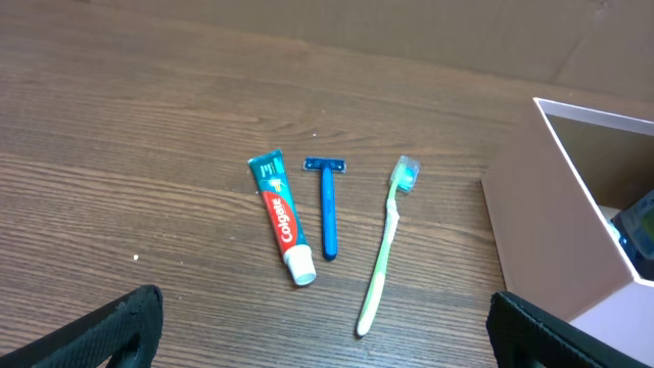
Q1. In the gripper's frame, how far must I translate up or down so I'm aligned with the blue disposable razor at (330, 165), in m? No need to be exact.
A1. 0.06 meters down

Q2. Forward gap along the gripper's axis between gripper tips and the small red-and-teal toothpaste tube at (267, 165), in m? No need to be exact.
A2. 0.22 meters

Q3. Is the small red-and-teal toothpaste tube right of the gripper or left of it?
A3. Left

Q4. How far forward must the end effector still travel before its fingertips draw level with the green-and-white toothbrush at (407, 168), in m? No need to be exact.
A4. 0.25 meters

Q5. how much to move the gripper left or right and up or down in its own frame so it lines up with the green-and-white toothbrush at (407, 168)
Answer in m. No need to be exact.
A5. 0.08 meters to the right, 0.06 meters down

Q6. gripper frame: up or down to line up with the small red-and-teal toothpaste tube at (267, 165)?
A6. Down

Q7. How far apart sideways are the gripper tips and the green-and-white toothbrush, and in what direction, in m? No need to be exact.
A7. 0.08 meters to the right

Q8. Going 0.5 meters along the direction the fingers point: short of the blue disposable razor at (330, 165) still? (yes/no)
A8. No

